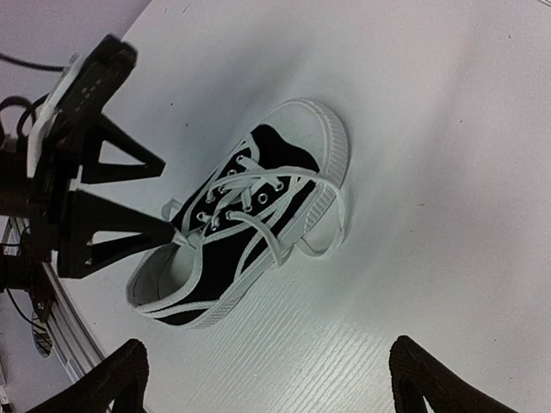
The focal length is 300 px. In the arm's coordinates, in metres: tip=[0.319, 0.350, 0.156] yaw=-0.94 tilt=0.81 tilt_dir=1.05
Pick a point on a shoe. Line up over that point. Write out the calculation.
Shoe: at (276, 184)
Where the gripper would land: (344, 312)
Error right in the picture: about -0.041 m
Error up in the picture: about 0.103 m
Picture right, in the arm's axes = (cos(yaw), sin(yaw)) = (cos(-0.94), sin(-0.94)) = (0.590, -0.808)
Picture up, in the arm's axes = (-sin(yaw), cos(yaw)) = (0.808, 0.590)
Move = error right * picture right + error up * picture up = -0.041 * (0.590, -0.808) + 0.103 * (0.808, 0.590) = (0.059, 0.094) m
Target = tip + move = (0.319, 0.350) + (0.059, 0.094) = (0.378, 0.444) m
Length of the move = sqrt(0.059^2 + 0.094^2) = 0.111 m
Lined up already (within 0.02 m)? 0.111 >= 0.02, so no
